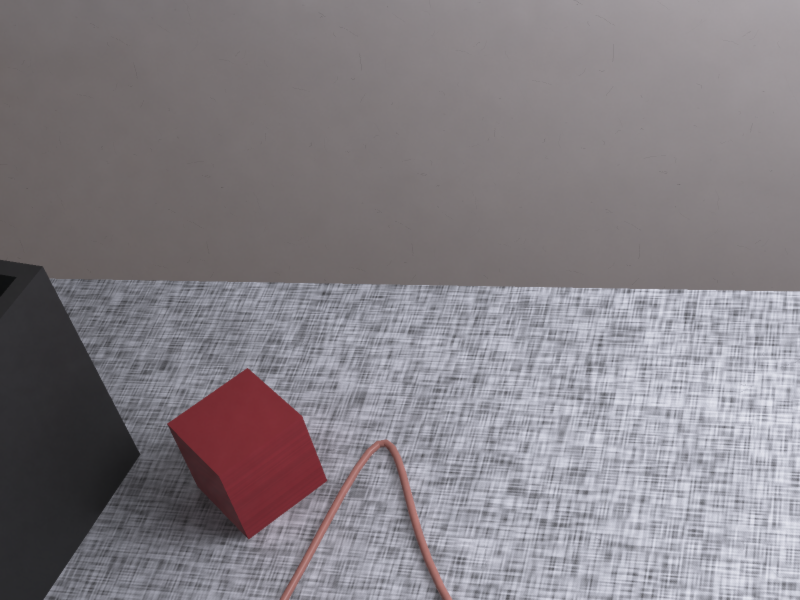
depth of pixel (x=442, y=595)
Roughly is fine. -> 56 cm
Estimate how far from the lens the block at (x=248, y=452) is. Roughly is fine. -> 58 cm
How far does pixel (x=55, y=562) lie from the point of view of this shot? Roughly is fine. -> 61 cm
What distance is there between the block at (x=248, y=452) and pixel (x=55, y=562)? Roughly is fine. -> 10 cm
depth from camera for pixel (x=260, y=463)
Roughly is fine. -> 59 cm
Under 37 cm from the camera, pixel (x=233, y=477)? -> no
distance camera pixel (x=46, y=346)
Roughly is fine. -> 59 cm
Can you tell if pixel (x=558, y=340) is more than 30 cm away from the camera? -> yes
